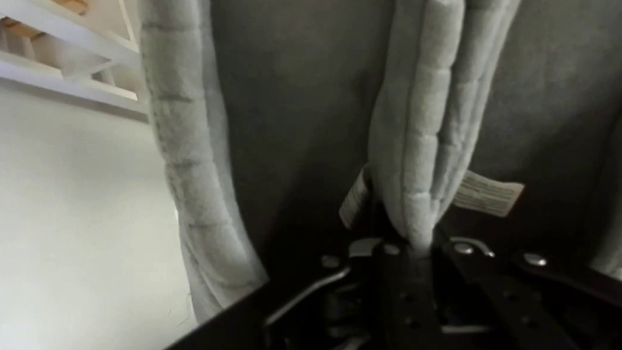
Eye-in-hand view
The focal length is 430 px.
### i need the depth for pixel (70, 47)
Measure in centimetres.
approx. 78.4cm

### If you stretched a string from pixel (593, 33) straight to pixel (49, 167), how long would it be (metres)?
approx. 0.931m

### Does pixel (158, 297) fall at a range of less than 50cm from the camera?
nope

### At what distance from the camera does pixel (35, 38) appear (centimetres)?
approx. 79.6cm

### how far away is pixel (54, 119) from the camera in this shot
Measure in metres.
approx. 0.895m

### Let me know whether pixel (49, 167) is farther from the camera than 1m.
nope

